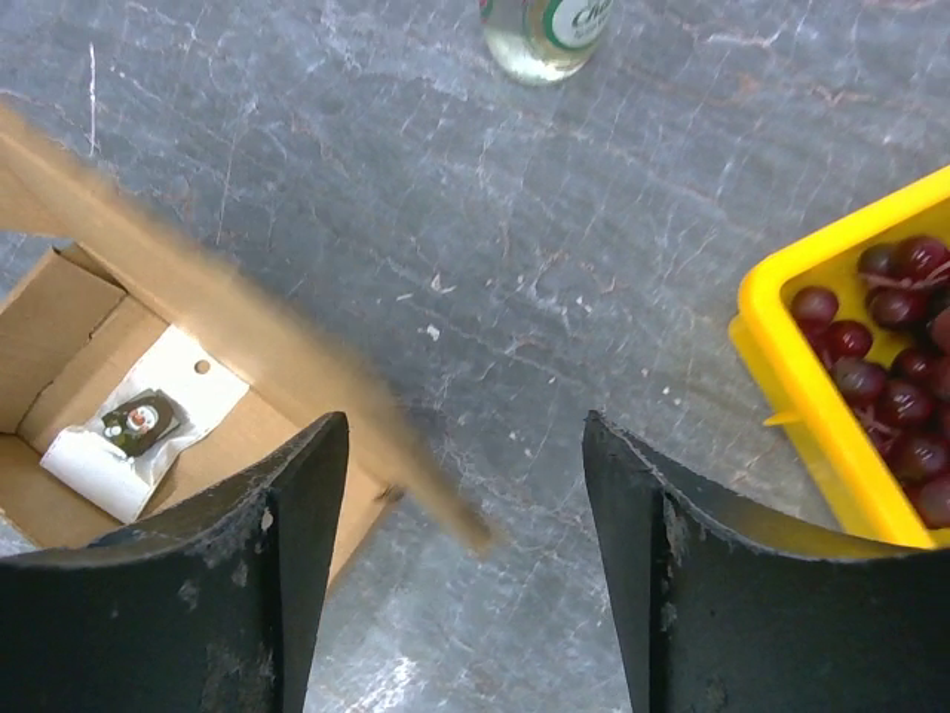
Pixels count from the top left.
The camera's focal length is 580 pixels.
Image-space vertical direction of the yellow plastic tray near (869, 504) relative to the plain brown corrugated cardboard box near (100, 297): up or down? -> Down.
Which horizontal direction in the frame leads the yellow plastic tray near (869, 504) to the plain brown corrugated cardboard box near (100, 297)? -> Left.
